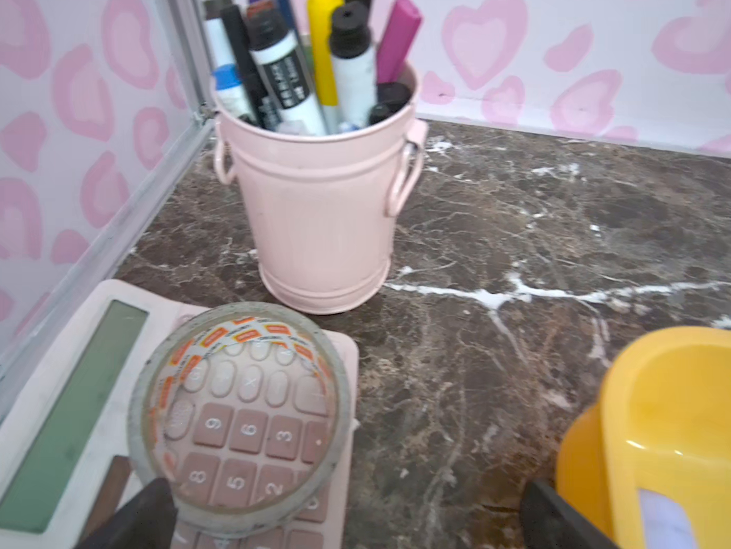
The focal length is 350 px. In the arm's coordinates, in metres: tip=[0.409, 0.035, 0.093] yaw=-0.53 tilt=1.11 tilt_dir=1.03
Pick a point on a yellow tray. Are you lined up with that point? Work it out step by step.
Yellow tray: pixel (720, 423)
Spot straight below the gripper: (343, 526)
Offset right in the image ≈ 0.175 m
Offset up in the image ≈ 0.037 m
Image right, in the arm's axes = (cos(yaw), sin(yaw)) = (cos(-0.53), sin(-0.53)) = (0.863, -0.506)
Image up, in the arm's axes = (-sin(yaw), cos(yaw)) = (0.506, 0.863)
Move = offset right · image right + offset up · image up = 0.175 · (0.863, -0.506) + 0.037 · (0.506, 0.863) = (0.170, -0.057) m
Target = tip + move = (0.409, 0.035) + (0.170, -0.057) = (0.579, -0.022) m
Length of the move = √(0.170² + (-0.057)²) = 0.179 m
Lined up (within 0.02 m)? 0.179 ≥ 0.02, so no
